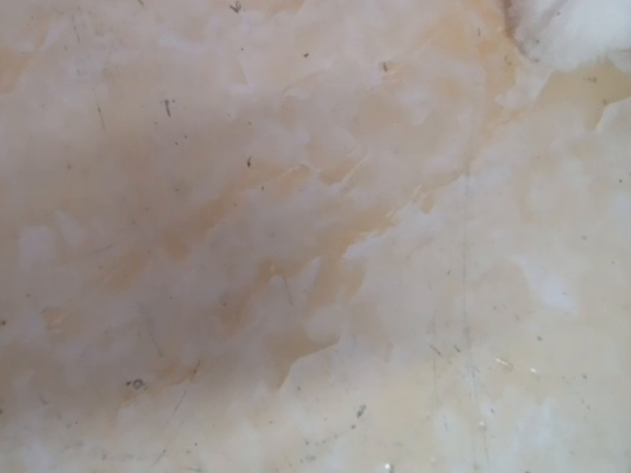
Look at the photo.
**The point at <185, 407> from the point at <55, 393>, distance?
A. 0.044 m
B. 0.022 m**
A

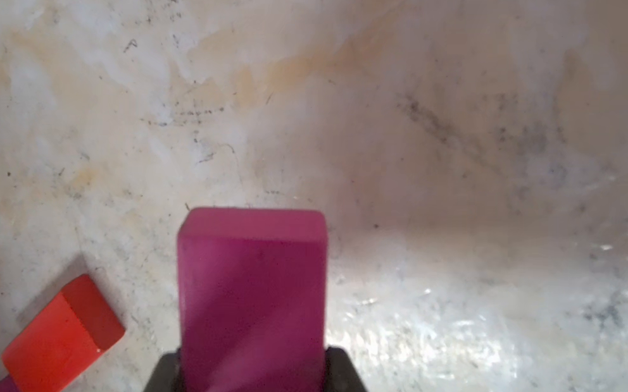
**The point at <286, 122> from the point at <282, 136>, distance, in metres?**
0.004 m.

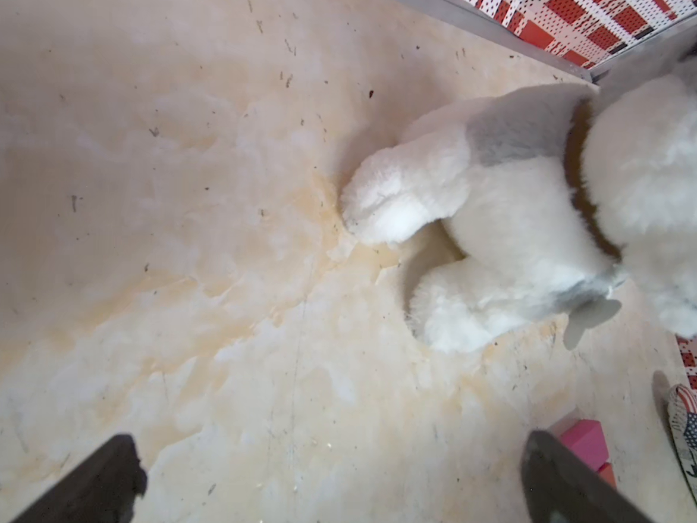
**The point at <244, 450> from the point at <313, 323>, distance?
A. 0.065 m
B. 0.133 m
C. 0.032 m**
A

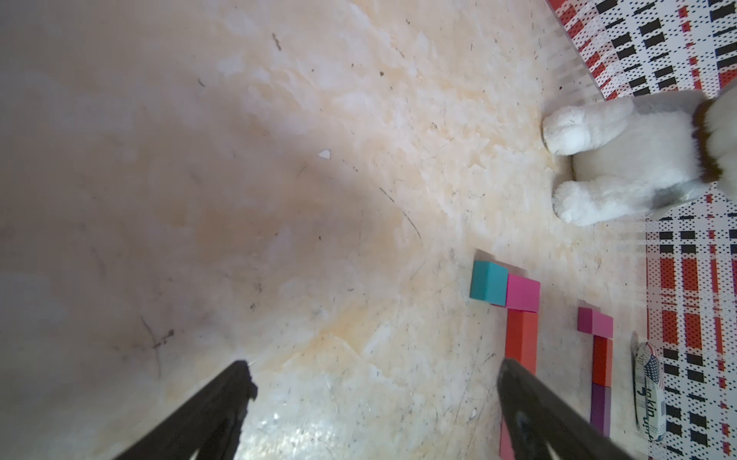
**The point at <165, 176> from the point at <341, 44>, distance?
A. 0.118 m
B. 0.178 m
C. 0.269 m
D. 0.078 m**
A

